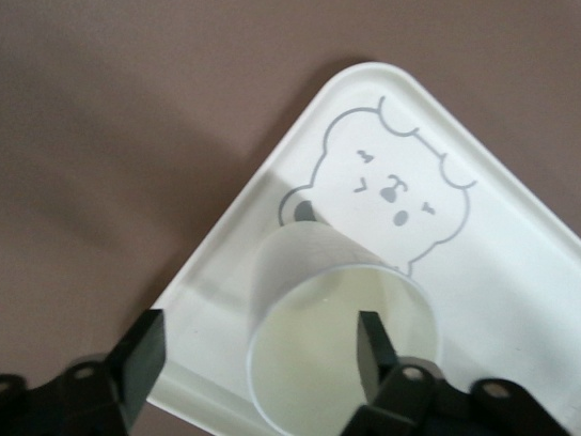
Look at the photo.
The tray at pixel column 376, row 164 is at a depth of 220mm.
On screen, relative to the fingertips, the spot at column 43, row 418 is lower.
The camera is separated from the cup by 216mm.
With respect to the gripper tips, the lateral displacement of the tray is 58mm to the right.
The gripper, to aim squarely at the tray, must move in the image up.
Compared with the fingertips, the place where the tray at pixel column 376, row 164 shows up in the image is higher.
